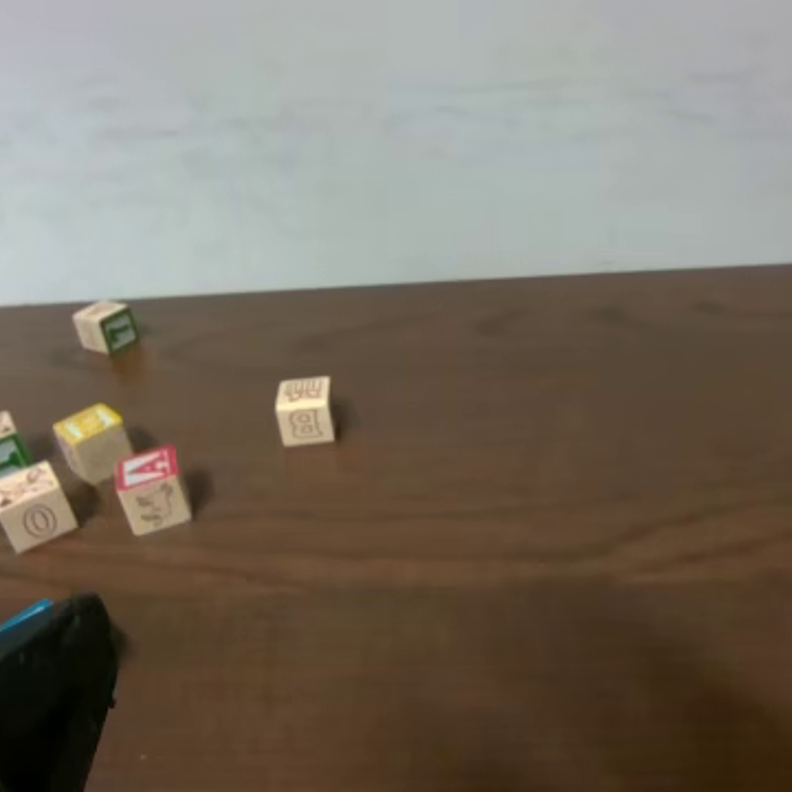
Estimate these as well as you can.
> If the image were flipped vertically, which would be further left, the red-edged block located at x=152, y=465 or the green-edged block located at x=1, y=458?
the green-edged block
> From the camera's view, which side of the green-edged block located at x=1, y=458 should I push, right or left, to slide it toward the red-edged block located at x=152, y=465?
left
